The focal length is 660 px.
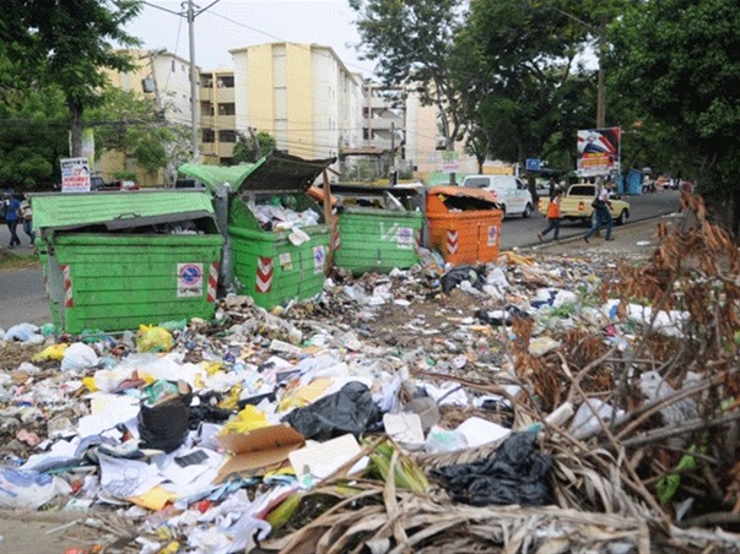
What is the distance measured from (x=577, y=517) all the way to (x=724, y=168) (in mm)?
13520

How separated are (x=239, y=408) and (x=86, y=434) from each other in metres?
0.94

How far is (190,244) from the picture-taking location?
238 inches

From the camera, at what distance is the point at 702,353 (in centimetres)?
297

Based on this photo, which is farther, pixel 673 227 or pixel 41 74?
pixel 41 74

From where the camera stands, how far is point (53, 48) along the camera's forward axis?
11.3 m

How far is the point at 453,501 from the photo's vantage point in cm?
275

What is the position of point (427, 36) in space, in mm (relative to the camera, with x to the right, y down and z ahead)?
(2355, -9872, 27047)

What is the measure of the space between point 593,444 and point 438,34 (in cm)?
2651

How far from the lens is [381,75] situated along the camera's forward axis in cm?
2850

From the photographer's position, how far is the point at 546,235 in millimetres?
18936

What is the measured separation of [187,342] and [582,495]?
3848 millimetres

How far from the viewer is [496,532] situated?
2.45 metres

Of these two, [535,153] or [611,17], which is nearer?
[611,17]

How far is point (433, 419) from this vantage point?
3.81 metres

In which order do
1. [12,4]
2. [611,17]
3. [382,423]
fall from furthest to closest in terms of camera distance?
[611,17] → [12,4] → [382,423]

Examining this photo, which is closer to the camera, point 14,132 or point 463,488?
point 463,488

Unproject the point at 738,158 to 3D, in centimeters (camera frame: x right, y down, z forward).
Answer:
(750, -241, 1362)

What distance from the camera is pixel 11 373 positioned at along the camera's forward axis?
499cm

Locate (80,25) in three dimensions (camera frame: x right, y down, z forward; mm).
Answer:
(-5102, -4442, 11493)

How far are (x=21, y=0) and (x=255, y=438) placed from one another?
990 cm

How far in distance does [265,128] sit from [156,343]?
162 feet

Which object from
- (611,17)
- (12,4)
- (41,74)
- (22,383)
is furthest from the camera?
(611,17)
